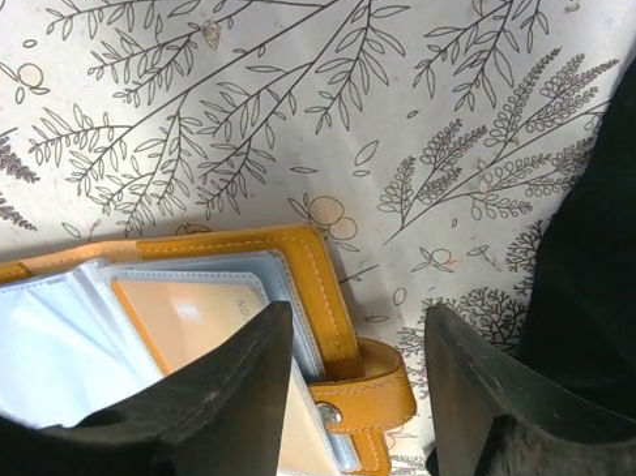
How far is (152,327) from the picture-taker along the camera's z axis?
181mm

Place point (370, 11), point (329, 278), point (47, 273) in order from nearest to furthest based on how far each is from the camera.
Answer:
point (370, 11) → point (329, 278) → point (47, 273)

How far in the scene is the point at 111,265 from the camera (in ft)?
0.57

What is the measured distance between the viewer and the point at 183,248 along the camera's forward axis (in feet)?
0.55

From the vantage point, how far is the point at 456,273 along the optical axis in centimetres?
16.9

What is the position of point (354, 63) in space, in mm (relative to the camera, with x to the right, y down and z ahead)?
(9, -43, 139)

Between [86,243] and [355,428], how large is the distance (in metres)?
0.10

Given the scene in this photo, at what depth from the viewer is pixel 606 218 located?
144mm

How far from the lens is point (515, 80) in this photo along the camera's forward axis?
0.13 m

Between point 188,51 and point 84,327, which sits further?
point 84,327

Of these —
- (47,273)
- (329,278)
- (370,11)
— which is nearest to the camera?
(370,11)

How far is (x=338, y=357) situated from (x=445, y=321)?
52 mm

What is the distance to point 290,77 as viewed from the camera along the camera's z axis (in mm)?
143

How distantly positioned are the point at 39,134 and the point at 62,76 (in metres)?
0.02

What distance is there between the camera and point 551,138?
141mm

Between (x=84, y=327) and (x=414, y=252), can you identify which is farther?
(x=84, y=327)

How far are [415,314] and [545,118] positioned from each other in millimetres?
74

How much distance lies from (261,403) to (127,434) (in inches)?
1.71

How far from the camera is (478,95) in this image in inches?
5.43

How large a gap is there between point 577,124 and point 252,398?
0.10 m

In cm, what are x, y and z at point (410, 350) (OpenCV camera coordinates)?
(3.2, 3.8, 18.9)

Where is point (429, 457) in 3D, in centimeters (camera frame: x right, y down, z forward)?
(4.4, 8.6, 21.7)

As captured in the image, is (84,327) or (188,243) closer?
(188,243)
